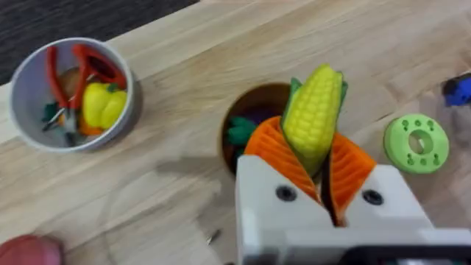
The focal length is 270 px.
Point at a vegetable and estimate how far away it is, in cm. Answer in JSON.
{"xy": [104, 99], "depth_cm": 38.4}
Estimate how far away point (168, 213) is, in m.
0.386
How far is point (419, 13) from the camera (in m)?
0.524
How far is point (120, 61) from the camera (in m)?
0.400
